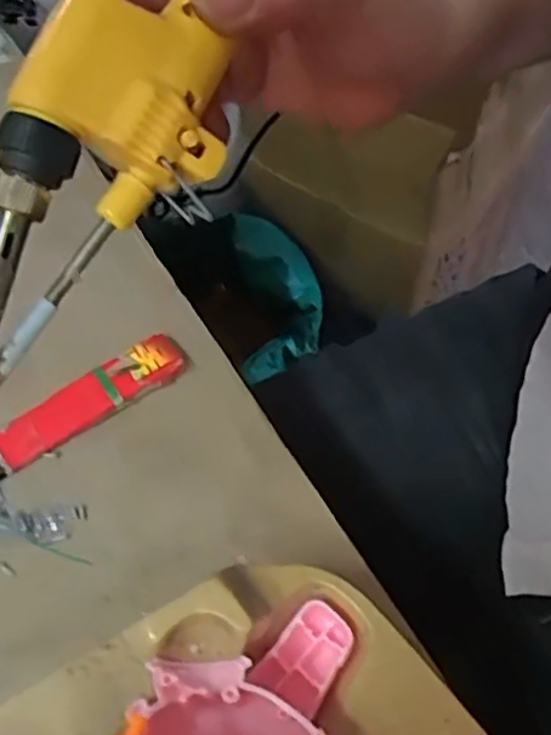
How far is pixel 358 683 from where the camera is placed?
0.751ft

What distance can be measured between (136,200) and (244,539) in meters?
0.143

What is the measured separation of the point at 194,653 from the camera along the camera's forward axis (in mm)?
225

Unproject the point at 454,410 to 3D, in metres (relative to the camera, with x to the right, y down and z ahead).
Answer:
(0.104, 0.026, 0.420)

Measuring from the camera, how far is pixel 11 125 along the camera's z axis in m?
0.189

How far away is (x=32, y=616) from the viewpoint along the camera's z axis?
0.278 metres

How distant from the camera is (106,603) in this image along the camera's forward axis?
280 mm

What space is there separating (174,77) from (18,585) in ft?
0.631

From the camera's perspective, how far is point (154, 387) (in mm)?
324

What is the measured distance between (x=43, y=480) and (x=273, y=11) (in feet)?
0.650

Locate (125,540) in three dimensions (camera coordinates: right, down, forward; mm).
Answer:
(-57, 68, 292)

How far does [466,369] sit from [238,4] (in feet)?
0.924

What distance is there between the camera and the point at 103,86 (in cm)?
18.9

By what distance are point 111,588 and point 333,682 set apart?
97 millimetres

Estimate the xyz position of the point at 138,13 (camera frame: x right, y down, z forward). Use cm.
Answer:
(-3.3, -8.7, 19.1)

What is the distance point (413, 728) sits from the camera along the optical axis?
0.726 feet

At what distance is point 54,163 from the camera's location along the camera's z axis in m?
0.194

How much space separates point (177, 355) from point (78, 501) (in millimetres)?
73
